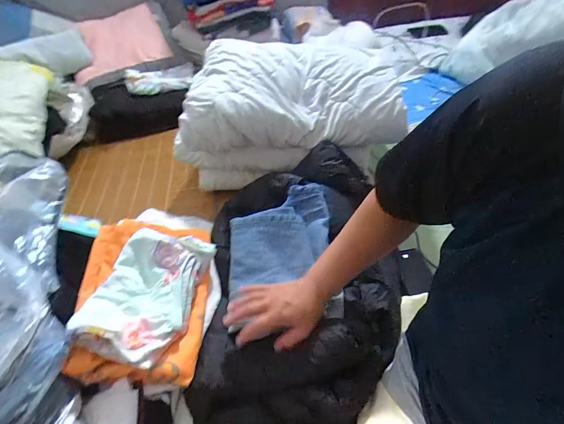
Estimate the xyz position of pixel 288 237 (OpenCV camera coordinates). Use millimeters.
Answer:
(12, 46, 562)

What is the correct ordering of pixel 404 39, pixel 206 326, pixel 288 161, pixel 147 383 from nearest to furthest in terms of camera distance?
pixel 147 383
pixel 206 326
pixel 288 161
pixel 404 39

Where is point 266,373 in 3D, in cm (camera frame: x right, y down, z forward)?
(-2.3, 24.4, 46.9)

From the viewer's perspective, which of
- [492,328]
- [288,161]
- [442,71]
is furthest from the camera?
[442,71]

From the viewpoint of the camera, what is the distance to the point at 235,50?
79.9 cm

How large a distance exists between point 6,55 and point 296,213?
1.30m

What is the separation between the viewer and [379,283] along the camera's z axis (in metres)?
0.57

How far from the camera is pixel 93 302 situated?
1.560 feet

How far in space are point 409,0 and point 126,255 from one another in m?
1.86

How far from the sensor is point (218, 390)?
1.534 ft

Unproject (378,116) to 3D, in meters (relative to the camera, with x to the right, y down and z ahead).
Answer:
(0.207, -0.206, 0.667)

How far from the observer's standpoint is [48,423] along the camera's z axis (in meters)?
0.38

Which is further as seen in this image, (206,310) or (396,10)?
(396,10)

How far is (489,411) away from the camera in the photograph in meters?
0.29

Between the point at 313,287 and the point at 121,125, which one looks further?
the point at 121,125

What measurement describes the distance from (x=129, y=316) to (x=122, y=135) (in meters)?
1.05

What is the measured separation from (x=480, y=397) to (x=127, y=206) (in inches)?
39.97

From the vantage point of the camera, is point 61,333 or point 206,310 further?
point 206,310

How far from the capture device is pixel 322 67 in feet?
2.48

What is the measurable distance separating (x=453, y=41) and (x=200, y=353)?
1.78 m

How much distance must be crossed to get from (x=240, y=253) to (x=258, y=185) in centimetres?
15.9

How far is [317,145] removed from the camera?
2.229 feet

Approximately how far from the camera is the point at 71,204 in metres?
0.96
